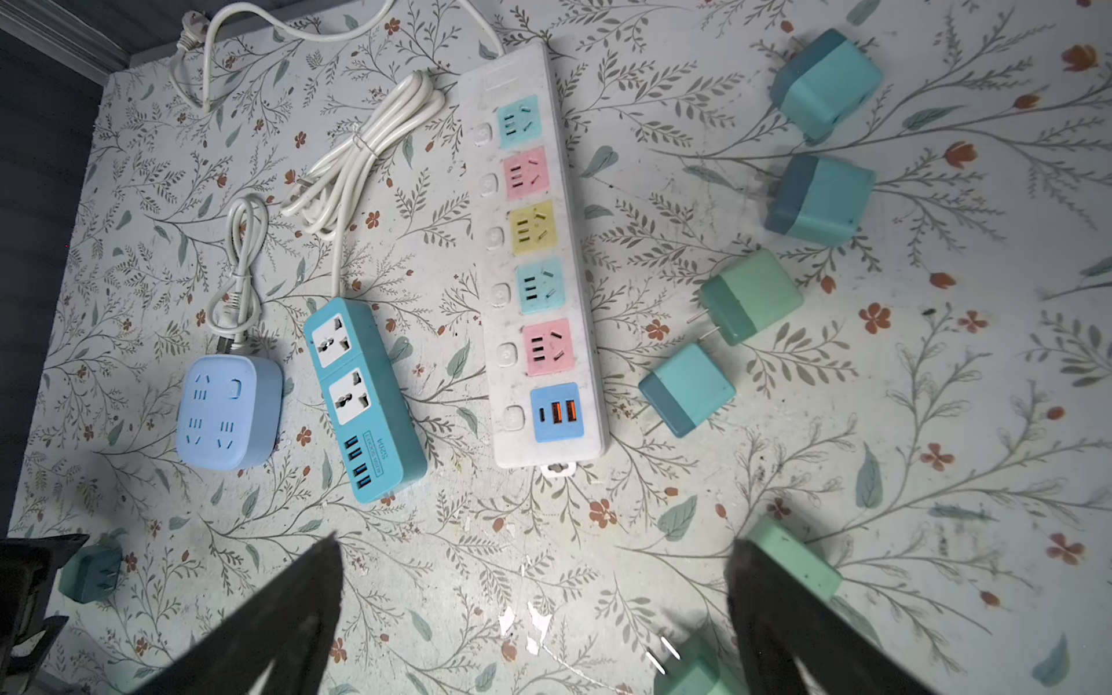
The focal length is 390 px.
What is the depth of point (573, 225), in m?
0.282
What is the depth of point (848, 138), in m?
0.256
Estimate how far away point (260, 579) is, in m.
0.357
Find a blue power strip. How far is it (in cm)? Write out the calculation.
Pixel: (380, 447)
Endpoints: (331, 301), (395, 491)
Span in pixels = sqrt((395 - 331)**2 + (491 - 301)**2) = 200 px
True span ~ 15.9 cm
Distance from the camera = focal length * true span / span in pixels = 390 * 15.9 / 200 = 31.0 cm
